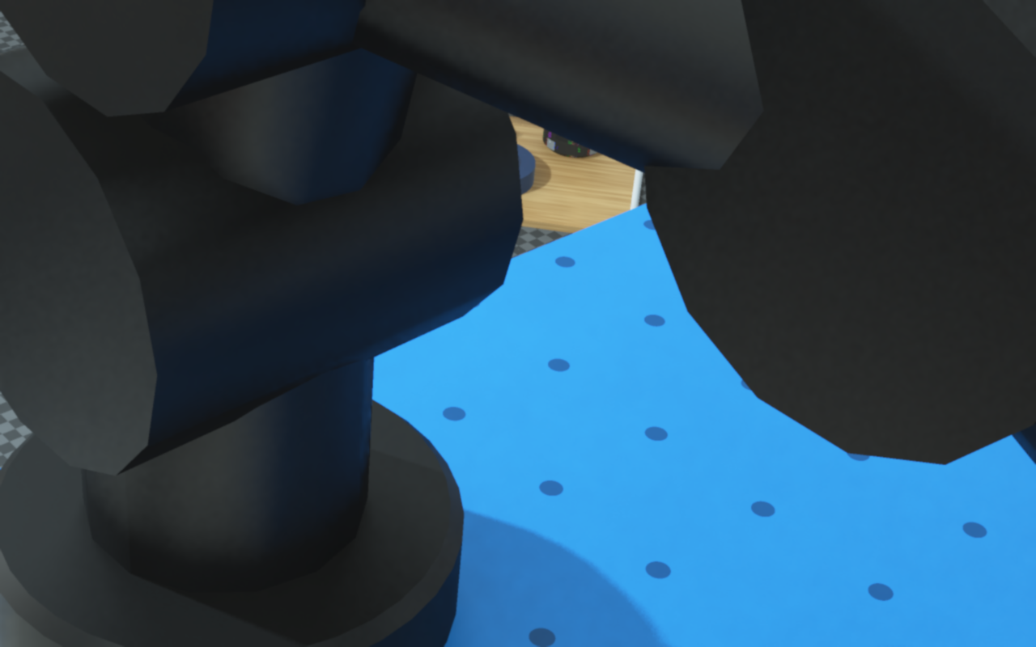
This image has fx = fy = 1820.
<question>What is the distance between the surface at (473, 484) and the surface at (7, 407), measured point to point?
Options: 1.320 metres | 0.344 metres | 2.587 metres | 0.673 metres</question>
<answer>1.320 metres</answer>
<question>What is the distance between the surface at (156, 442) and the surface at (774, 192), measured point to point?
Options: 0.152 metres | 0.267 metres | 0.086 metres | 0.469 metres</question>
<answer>0.152 metres</answer>
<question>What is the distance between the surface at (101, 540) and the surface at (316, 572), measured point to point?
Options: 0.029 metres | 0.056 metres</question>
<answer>0.056 metres</answer>
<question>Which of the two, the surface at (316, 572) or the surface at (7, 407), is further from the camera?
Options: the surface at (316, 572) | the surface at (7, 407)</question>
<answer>the surface at (7, 407)</answer>
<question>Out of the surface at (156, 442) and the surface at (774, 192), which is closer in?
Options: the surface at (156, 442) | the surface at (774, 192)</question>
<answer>the surface at (774, 192)</answer>
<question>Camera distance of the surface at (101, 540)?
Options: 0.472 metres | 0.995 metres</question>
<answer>0.472 metres</answer>
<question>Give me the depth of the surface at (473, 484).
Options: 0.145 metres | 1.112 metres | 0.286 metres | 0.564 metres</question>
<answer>0.564 metres</answer>
